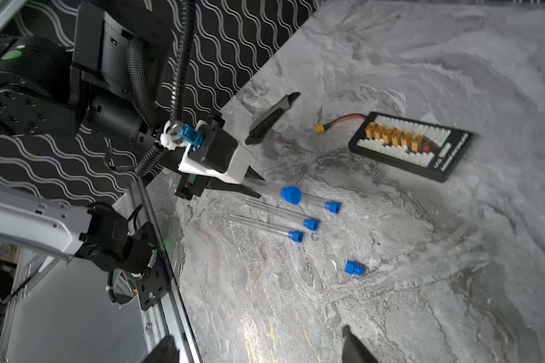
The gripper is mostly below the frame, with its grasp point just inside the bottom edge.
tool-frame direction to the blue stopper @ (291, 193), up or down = down
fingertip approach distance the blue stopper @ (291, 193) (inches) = 12.7
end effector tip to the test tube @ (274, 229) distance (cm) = 31.8
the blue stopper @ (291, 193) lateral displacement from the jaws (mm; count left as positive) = -45
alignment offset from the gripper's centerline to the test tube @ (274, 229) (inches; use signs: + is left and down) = -0.7, 4.7
